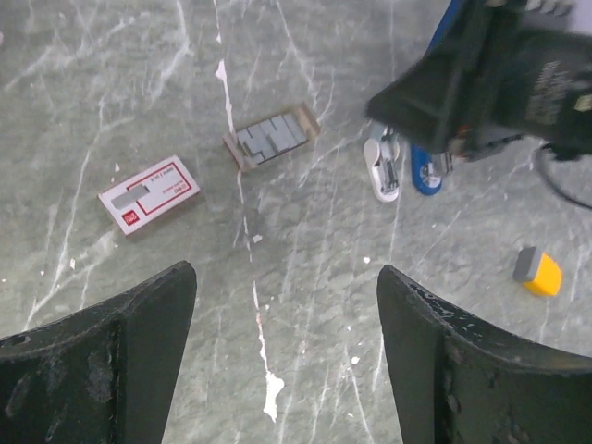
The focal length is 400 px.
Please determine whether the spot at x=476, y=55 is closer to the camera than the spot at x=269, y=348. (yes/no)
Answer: Yes
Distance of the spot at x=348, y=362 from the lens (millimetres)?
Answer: 360
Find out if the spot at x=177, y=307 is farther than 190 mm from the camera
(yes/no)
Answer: No
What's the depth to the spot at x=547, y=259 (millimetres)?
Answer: 461
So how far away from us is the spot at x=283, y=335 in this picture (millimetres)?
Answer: 343
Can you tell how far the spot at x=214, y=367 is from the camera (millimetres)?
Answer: 316
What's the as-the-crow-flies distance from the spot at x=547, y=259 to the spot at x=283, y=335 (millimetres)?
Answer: 332
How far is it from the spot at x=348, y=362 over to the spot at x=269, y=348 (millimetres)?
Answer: 76
